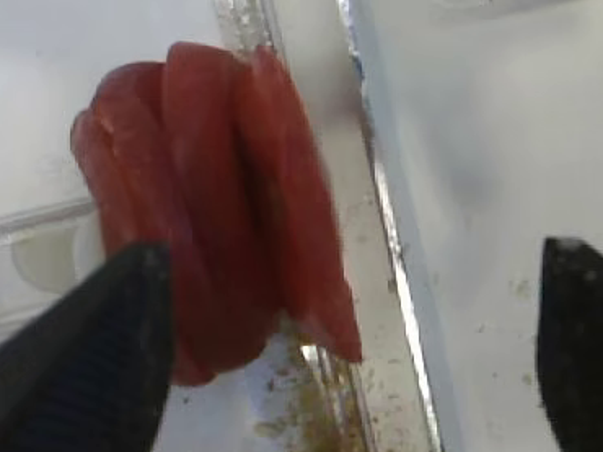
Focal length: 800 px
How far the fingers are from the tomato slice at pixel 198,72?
around 9.4cm
